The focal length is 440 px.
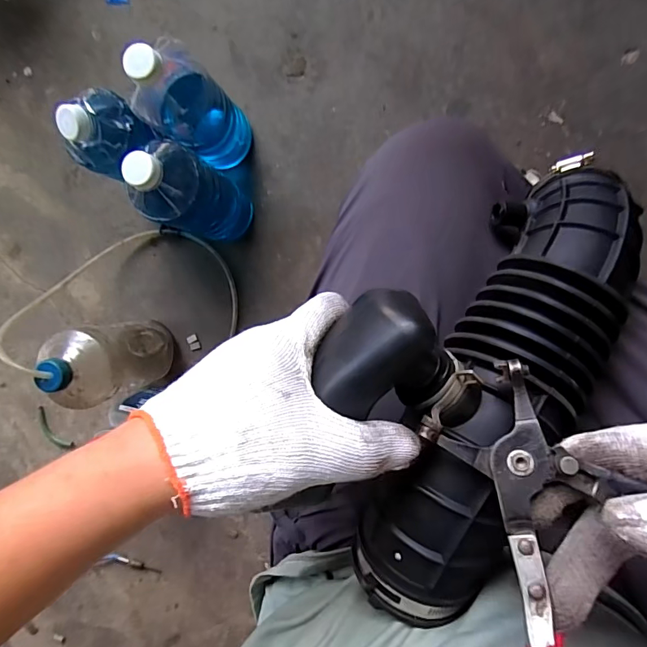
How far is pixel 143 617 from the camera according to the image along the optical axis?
827mm

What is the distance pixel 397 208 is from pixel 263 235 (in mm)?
414

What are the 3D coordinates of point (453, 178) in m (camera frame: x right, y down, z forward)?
(0.104, -0.117, 0.356)

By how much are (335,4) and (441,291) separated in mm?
595

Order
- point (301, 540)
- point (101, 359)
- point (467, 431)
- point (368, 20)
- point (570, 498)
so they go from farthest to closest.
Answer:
point (368, 20) → point (101, 359) → point (301, 540) → point (467, 431) → point (570, 498)

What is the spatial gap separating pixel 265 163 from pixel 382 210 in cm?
42.8

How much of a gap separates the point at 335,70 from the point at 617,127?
43.2 centimetres

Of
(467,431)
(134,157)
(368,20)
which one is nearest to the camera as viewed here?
(467,431)

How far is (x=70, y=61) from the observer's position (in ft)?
2.488

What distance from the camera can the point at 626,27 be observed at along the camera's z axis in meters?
0.639

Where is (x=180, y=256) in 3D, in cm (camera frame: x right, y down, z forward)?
(-24.5, -11.5, 75.1)

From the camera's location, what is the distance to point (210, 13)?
723 mm

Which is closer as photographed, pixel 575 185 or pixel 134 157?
pixel 575 185

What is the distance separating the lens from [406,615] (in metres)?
0.273

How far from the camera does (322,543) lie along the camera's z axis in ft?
1.187

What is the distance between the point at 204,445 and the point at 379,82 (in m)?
0.665

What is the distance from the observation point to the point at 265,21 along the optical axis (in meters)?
0.705

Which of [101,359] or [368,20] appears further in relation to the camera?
[368,20]

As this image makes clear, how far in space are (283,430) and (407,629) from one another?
0.174m

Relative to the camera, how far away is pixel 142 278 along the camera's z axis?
2.506 feet

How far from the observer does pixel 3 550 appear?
0.588 feet

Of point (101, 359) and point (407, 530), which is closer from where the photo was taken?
point (407, 530)

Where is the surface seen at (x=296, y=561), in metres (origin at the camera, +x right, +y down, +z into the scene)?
(-0.022, 0.192, 0.358)
